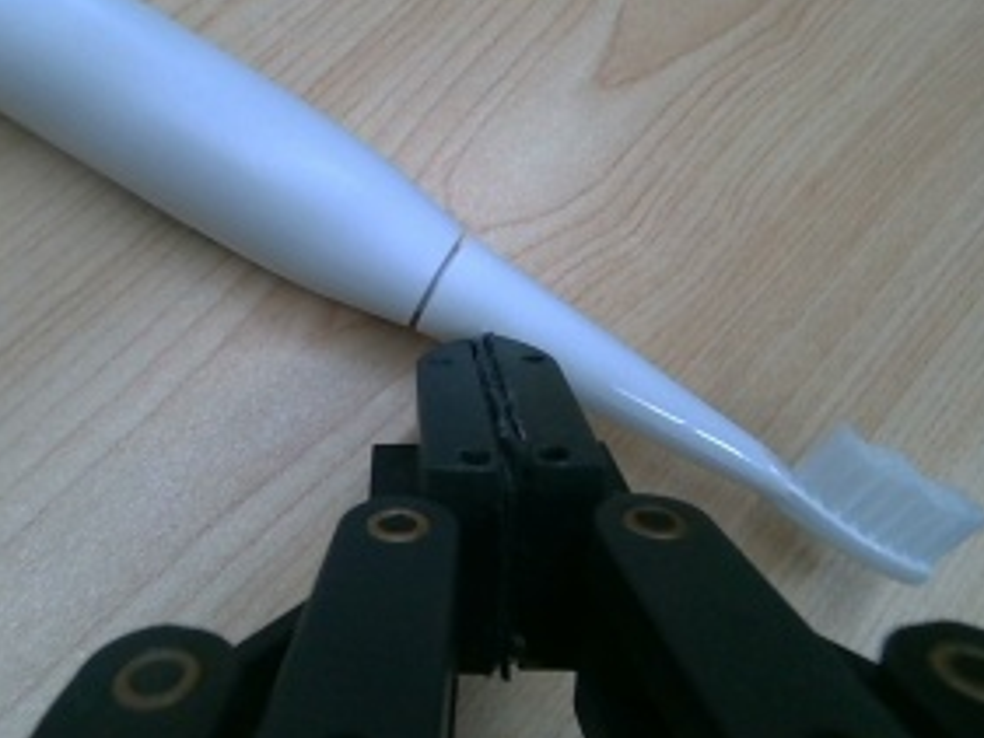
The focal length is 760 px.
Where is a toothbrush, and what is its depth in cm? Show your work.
Pixel: (40, 36)
Opposite edges: (320, 291), (394, 168)
Apparent size = √((394 − 320)² + (291 − 168)²) = 144 px
Actual size ≈ 2.1 cm
Depth = focal length × actual size / apparent size = 760 × 2.1 / 144 = 11.1 cm
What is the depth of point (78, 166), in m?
0.122
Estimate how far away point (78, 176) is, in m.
0.121
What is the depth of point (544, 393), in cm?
8.7
